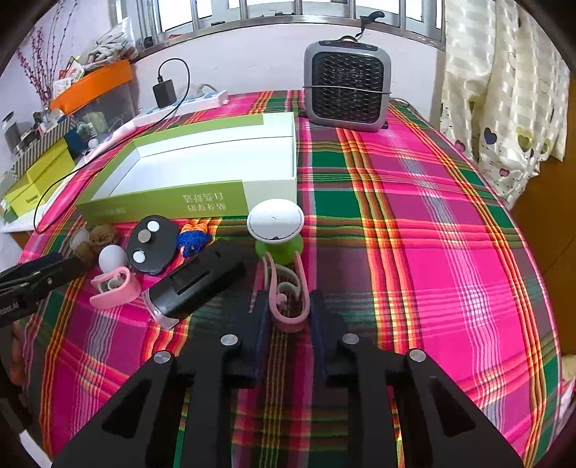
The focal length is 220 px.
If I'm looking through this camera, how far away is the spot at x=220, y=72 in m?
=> about 0.458 m
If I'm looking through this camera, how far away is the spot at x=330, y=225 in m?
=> about 0.165 m
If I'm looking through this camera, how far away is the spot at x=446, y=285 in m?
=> about 0.126 m
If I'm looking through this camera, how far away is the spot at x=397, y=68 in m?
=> about 0.404 m
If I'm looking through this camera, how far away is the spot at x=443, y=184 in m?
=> about 0.199 m
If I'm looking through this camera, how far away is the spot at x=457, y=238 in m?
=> about 0.151 m
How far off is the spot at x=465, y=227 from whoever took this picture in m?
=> about 0.159 m
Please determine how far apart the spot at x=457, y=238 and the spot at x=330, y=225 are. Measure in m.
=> about 0.118 m
